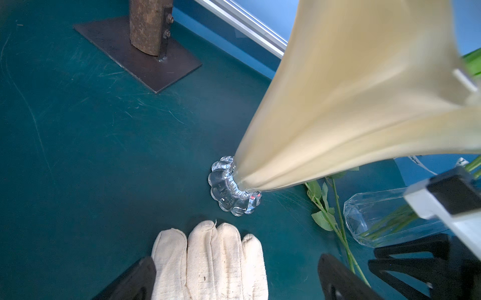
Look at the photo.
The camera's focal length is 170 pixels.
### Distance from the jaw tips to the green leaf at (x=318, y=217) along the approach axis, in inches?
It's 6.4 inches.

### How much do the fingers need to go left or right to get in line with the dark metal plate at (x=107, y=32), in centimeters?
20.1 centimeters to the left, more or less.

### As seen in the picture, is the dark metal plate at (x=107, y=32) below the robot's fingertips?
No.

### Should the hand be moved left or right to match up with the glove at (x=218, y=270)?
It's left for the glove at (x=218, y=270).

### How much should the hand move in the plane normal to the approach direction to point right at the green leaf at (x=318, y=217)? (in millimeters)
It's 144 millimeters to the right and 132 millimeters down in the gripper's frame.

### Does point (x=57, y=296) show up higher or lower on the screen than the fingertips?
In the shot, point (x=57, y=296) appears lower than the fingertips.

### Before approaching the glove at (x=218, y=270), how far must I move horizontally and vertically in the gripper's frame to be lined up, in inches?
The alignment correction needed for the glove at (x=218, y=270) in the gripper frame is 0.8 inches to the left and 3.7 inches down.

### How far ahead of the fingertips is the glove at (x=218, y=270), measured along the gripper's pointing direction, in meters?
Around 0.050 meters forward.

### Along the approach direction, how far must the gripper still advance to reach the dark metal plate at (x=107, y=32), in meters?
About 0.254 meters, forward only.

